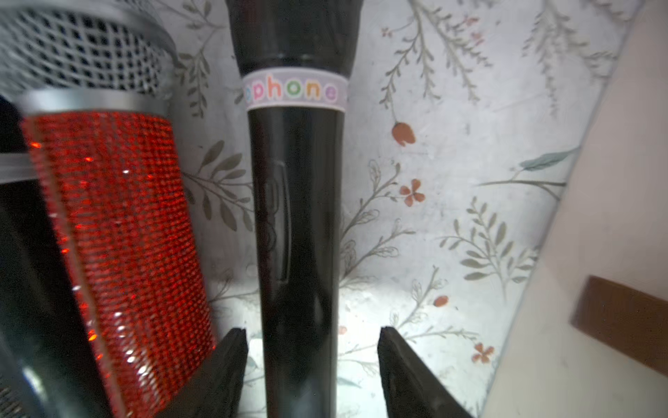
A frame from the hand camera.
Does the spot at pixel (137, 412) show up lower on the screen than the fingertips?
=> Yes.
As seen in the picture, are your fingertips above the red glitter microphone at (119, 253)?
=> No.
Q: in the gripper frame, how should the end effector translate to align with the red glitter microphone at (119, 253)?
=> Left: 6.3 cm and up: 4.2 cm.
